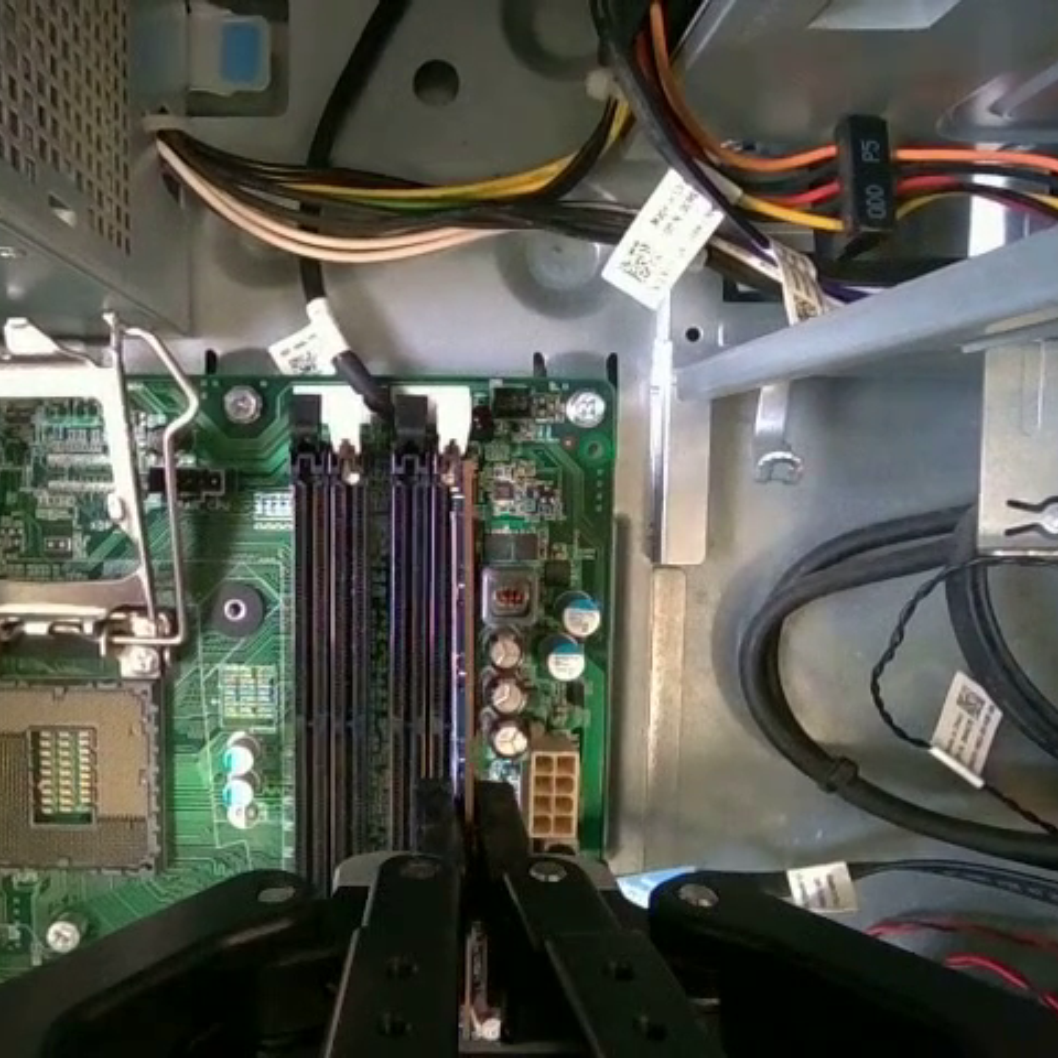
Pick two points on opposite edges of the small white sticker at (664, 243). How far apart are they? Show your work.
Physical span ~ 1.3 cm
Opposite edges: (634, 221), (690, 263)
Span in pixels = sqrt((690 - 634)**2 + (263 - 221)**2) = 70 px
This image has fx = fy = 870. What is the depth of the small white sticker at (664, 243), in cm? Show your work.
Distance from the camera = focal length * physical span / span in pixels = 870 * 1.3 / 70 = 16.2 cm
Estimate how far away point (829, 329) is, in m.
0.12
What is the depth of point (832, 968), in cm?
8.7
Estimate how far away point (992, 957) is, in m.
0.20
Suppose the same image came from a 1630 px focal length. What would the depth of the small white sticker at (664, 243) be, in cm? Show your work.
Distance from the camera = focal length * physical span / span in pixels = 1630 * 1.3 / 70 = 30.3 cm
